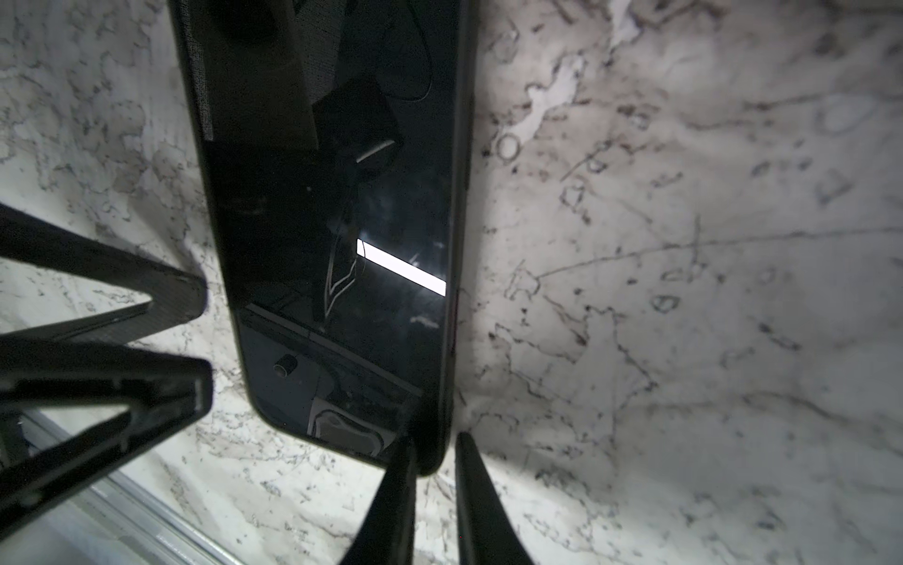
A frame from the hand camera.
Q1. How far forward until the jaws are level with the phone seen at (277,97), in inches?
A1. 1 inch.

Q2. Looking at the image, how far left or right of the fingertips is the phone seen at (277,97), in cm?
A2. Left 4 centimetres.

